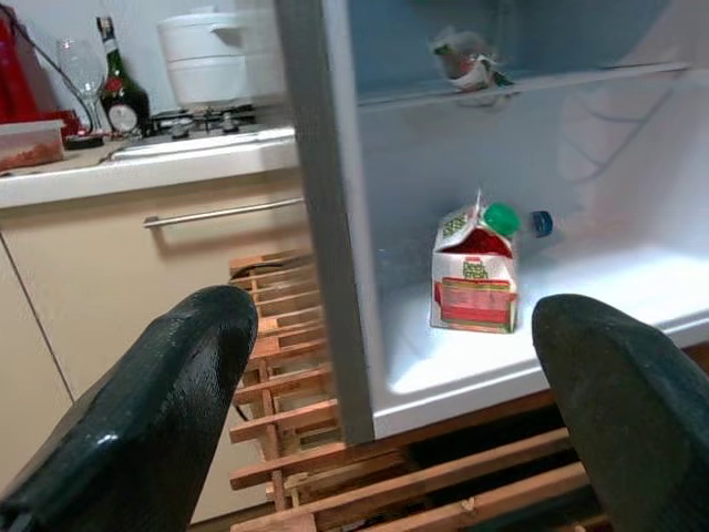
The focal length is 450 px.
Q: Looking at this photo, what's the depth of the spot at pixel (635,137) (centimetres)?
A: 48.3
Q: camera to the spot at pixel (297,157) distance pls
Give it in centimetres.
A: 24.5
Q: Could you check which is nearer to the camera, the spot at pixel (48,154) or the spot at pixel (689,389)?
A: spot at pixel (689,389)
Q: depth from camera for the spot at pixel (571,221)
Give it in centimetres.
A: 54.3
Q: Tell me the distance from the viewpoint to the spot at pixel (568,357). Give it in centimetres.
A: 8.7
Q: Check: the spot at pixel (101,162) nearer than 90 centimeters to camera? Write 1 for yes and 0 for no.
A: 1
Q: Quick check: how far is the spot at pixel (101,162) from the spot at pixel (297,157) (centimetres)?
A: 52.5
